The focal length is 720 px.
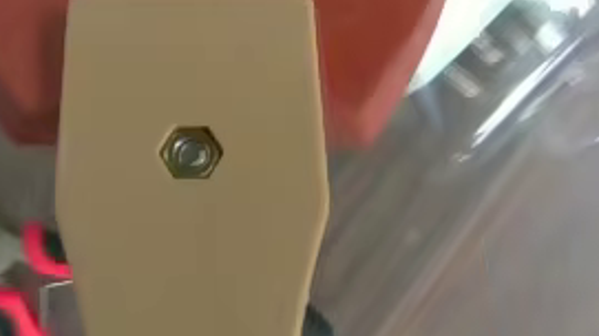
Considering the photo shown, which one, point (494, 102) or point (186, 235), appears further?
point (494, 102)

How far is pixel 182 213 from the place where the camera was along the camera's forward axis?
0.073m

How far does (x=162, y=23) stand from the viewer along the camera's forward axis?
0.076 metres

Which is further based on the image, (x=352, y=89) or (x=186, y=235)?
(x=352, y=89)

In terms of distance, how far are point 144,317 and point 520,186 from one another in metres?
0.157

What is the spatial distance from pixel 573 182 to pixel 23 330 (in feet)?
0.516

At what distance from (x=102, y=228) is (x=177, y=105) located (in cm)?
1.5

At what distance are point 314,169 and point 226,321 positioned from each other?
18 millimetres

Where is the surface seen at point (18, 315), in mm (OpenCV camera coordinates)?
(-76, 40, 185)

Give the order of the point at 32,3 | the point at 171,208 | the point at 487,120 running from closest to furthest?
the point at 171,208 < the point at 32,3 < the point at 487,120

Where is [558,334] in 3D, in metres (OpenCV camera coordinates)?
(0.072, 0.047, 0.214)

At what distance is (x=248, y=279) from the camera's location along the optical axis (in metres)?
0.074

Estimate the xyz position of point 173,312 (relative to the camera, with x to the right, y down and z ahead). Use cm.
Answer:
(-1.3, 1.5, 7.3)

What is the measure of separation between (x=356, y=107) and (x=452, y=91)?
0.374 feet

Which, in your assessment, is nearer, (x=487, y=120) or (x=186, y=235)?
(x=186, y=235)

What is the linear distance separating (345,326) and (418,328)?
0.068ft

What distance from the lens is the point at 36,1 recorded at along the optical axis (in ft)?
0.311

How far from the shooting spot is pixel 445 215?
0.205 m

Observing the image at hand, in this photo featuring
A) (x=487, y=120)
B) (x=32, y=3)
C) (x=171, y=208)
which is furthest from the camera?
(x=487, y=120)

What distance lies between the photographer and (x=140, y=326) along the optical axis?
7.2 cm

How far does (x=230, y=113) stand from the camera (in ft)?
0.245

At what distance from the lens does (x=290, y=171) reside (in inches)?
2.95

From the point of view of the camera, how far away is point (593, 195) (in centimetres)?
21.3
